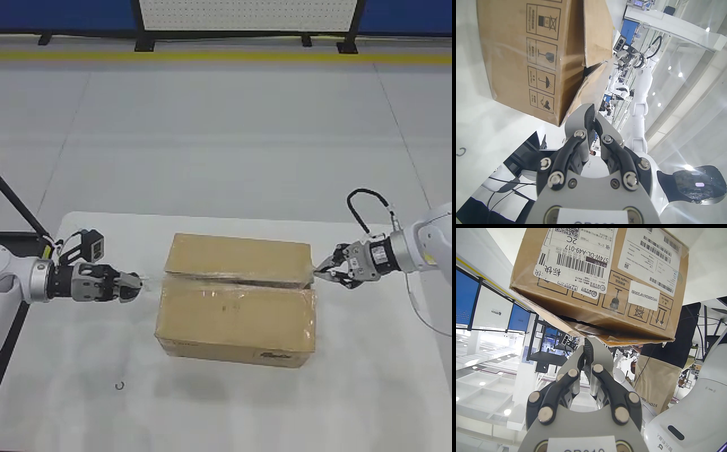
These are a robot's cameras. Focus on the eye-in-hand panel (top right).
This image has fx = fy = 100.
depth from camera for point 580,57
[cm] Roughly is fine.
18 cm
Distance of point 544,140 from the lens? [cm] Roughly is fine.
105 cm
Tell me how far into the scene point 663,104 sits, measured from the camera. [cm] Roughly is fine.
697 cm
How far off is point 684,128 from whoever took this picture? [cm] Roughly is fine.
603 cm
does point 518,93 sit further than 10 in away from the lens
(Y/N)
N
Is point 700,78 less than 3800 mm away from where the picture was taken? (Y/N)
N
